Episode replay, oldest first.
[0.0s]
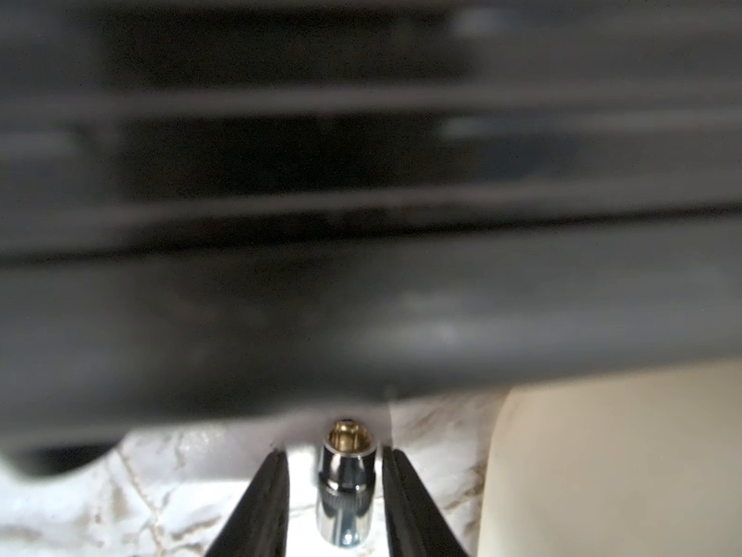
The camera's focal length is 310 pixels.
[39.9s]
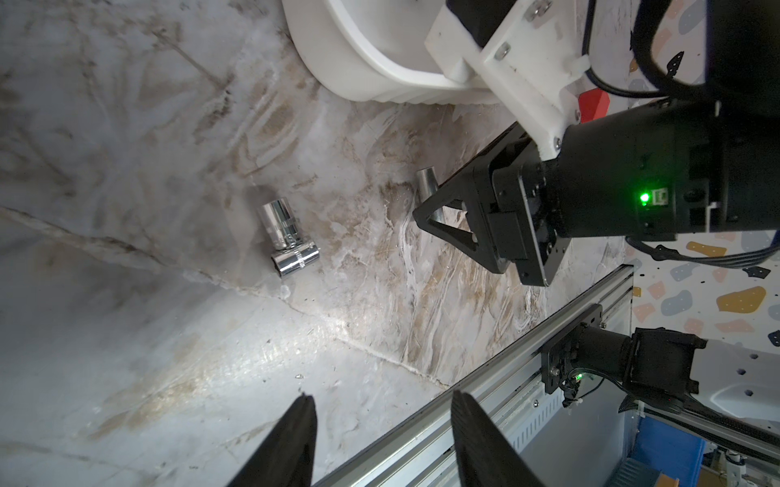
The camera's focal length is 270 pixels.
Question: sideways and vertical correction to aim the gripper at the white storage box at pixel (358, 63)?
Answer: left by 13mm, up by 105mm

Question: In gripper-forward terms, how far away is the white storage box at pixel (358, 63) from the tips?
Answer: 92mm

